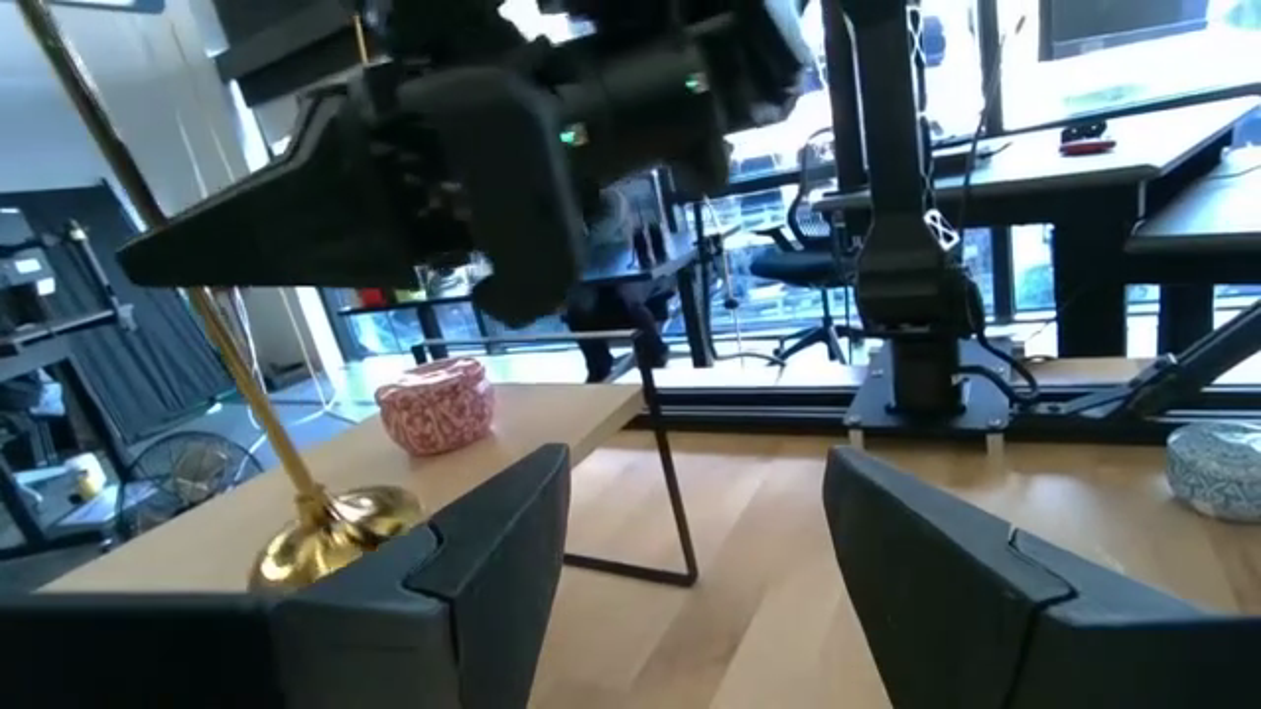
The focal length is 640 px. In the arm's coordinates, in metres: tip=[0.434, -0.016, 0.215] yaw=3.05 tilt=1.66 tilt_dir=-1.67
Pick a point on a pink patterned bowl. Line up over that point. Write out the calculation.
Pink patterned bowl: pixel (436, 404)
Spot straight below the gripper: below the picture
Error right in the picture ~ -0.130 m
Error up in the picture ~ 0.226 m
Picture right, in the arm's axes = (cos(yaw), sin(yaw)) = (cos(3.05), sin(3.05)) = (-0.996, 0.091)
Picture up, in the arm's axes = (-sin(yaw), cos(yaw)) = (-0.091, -0.996)
Move = error right * picture right + error up * picture up = -0.130 * (-0.996, 0.091) + 0.226 * (-0.091, -0.996) = (0.109, -0.237) m
Goal = tip + move = (0.434, -0.016) + (0.109, -0.237) = (0.543, -0.253) m
Length of the move = sqrt(0.109**2 + (-0.237)**2) = 0.261 m
Lined up before the move (within 0.02 m)? 0.261 >= 0.02, so no
